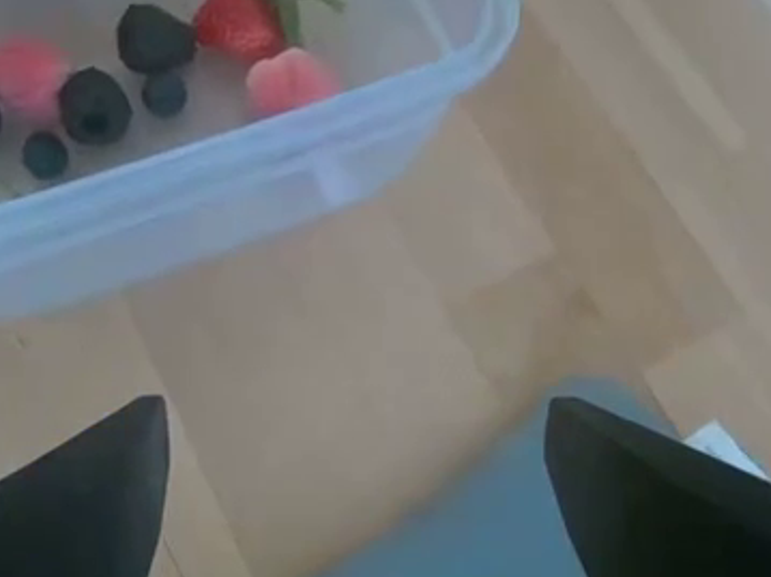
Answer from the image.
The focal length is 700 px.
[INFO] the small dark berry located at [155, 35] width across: 26 mm
